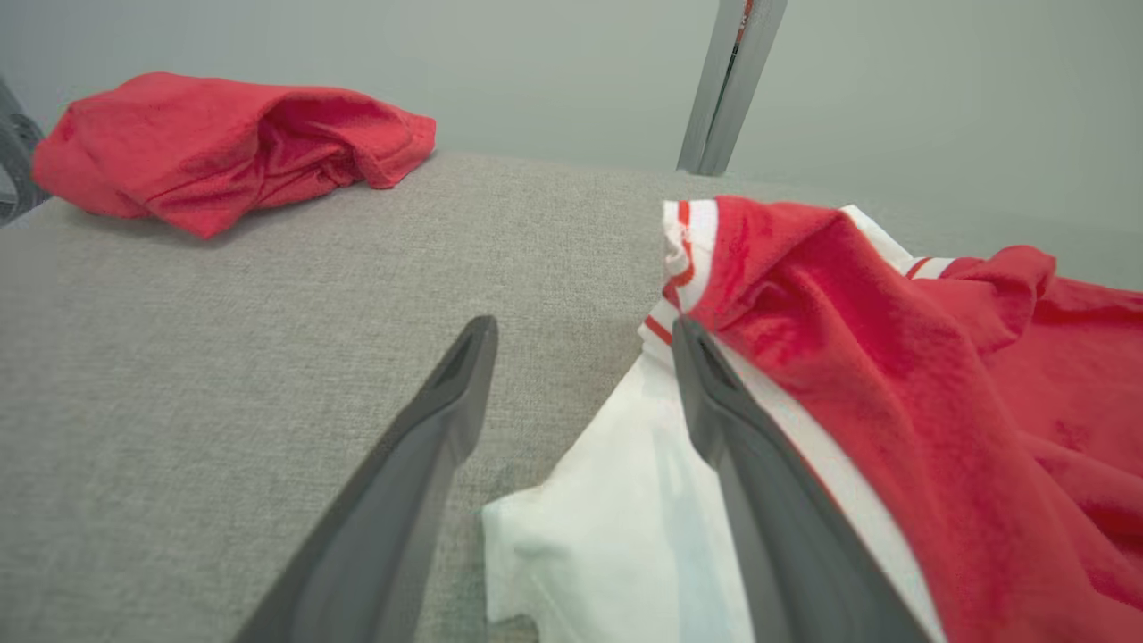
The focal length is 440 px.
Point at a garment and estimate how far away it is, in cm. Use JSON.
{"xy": [188, 150], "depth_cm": 19.6}
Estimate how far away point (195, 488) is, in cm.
13.0
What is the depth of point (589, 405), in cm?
16.3
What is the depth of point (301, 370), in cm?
16.3
